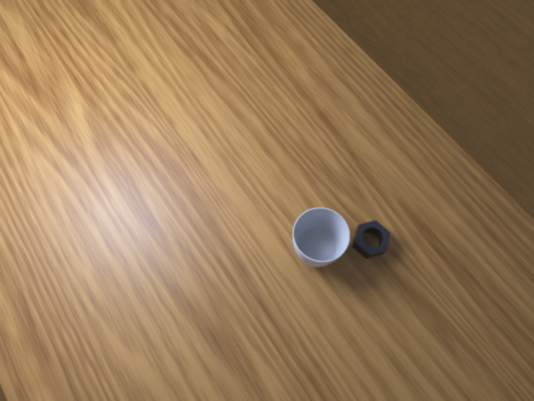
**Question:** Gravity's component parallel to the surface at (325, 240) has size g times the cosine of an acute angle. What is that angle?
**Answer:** approximately 90 degrees

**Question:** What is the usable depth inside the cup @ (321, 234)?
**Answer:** approximately 2 in

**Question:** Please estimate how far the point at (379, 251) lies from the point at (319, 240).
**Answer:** approximately 3 in

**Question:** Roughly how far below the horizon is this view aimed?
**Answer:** approximately 67 degrees

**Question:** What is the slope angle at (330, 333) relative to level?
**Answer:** approximately 0 degrees

